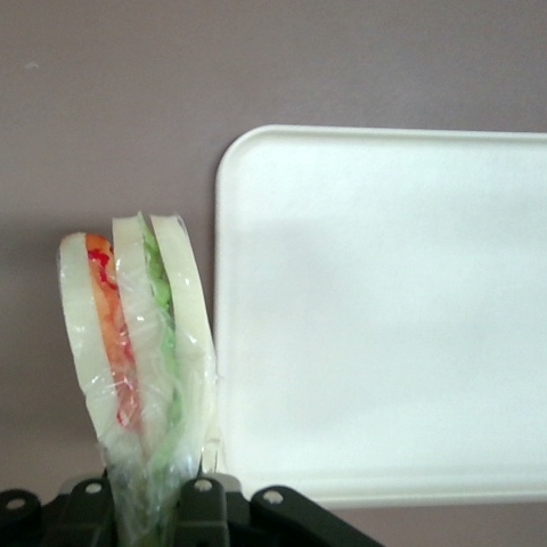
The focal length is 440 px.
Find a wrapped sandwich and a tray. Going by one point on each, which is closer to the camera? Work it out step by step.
Wrapped sandwich: at (138, 354), depth ≈ 13.2 cm
Tray: at (398, 309), depth ≈ 31.1 cm
Compare the depths: 13.2 < 31.1
Closer: wrapped sandwich
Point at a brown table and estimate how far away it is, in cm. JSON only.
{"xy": [23, 137], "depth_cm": 27.6}
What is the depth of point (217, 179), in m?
0.29
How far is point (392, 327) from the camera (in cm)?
31.4
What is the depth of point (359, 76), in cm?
28.3
